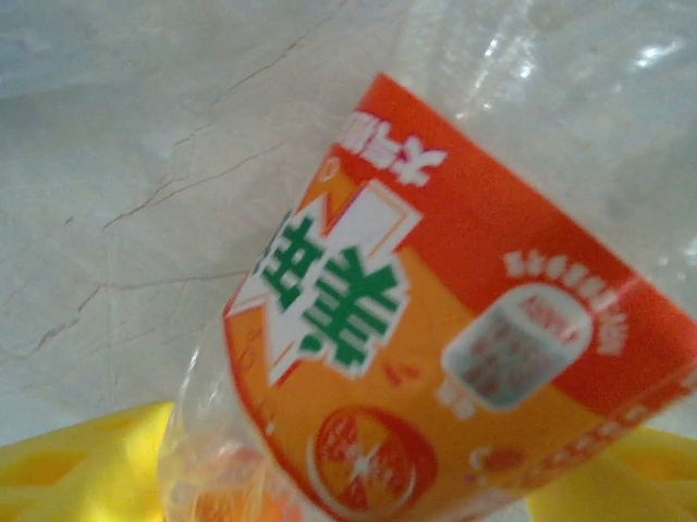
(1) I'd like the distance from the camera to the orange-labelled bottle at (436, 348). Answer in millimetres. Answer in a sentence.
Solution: The picture puts the orange-labelled bottle at (436, 348) at a depth of 43 mm.
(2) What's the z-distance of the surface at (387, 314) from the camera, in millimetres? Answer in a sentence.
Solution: The distance from the camera to the surface at (387, 314) comes out to 45 mm.
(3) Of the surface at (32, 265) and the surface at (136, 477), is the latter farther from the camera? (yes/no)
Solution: No.
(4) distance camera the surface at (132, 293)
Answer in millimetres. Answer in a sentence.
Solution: In this image, the depth of the surface at (132, 293) is roughly 106 mm.
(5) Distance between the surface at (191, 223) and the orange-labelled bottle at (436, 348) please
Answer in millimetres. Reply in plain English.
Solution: Straight-line distance, the surface at (191, 223) to the orange-labelled bottle at (436, 348): 74 mm.
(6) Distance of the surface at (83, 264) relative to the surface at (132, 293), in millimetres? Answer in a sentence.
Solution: The direct distance between the surface at (132, 293) and the surface at (83, 264) works out to 14 mm.
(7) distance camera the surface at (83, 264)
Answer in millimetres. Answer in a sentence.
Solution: In camera coordinates, the surface at (83, 264) has a depth of 105 mm.
